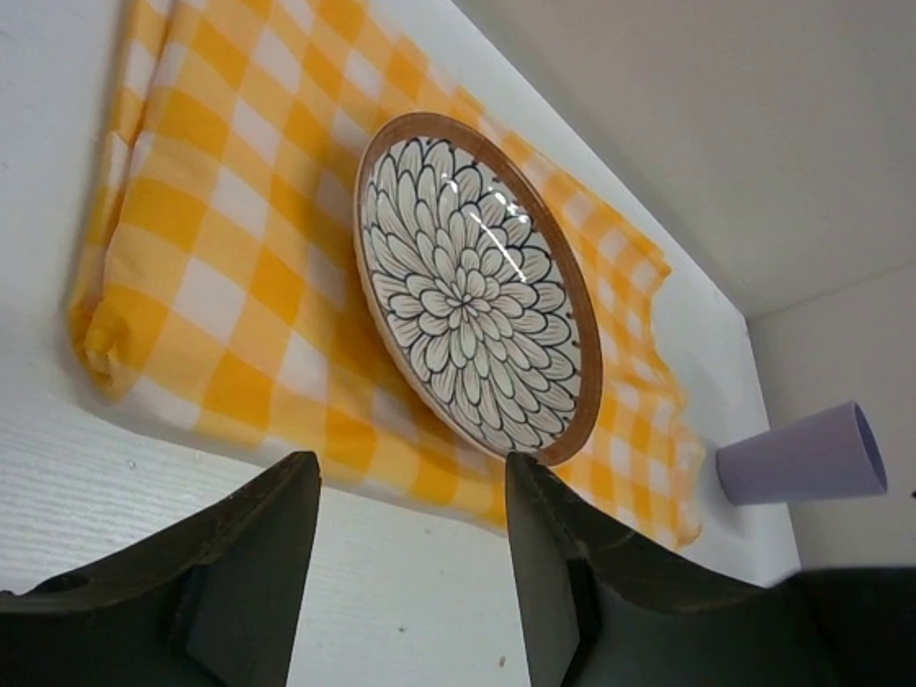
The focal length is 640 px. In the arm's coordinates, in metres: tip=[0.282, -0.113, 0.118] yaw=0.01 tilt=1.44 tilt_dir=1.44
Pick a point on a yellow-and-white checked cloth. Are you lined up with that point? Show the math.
Yellow-and-white checked cloth: pixel (221, 321)
Going straight down, the gripper lands at: (190, 556)
Error right in the image ≈ -0.014 m, after correcting for the viewing angle (in raw pixels, the point is right of the landing spot)
Error up in the image ≈ 0.081 m
Image right, in the arm's axes = (cos(yaw), sin(yaw)) = (cos(0.01), sin(0.01)) = (1.000, 0.010)
Image up, in the arm's axes = (-sin(yaw), cos(yaw)) = (-0.010, 1.000)
Move = error right · image right + error up · image up = -0.014 · (1.000, 0.010) + 0.081 · (-0.010, 1.000) = (-0.015, 0.081) m
Goal = tip + move = (0.282, -0.113) + (-0.015, 0.081) = (0.267, -0.032) m
Length of the move = √((-0.015)² + 0.081²) = 0.082 m
Lined up (within 0.02 m)? 0.082 ≥ 0.02, so no
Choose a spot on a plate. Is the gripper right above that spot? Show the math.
Plate: pixel (471, 282)
Going straight down, the gripper lands at: (190, 556)
Error right in the image ≈ 0.133 m
Error up in the image ≈ 0.184 m
Image right, in the arm's axes = (cos(yaw), sin(yaw)) = (cos(0.01), sin(0.01)) = (1.000, 0.010)
Image up, in the arm's axes = (-sin(yaw), cos(yaw)) = (-0.010, 1.000)
Move = error right · image right + error up · image up = 0.133 · (1.000, 0.010) + 0.184 · (-0.010, 1.000) = (0.131, 0.185) m
Goal = tip + move = (0.282, -0.113) + (0.131, 0.185) = (0.413, 0.072) m
Length of the move = √(0.131² + 0.185²) = 0.227 m
Lined up (within 0.02 m)? 0.227 ≥ 0.02, so no
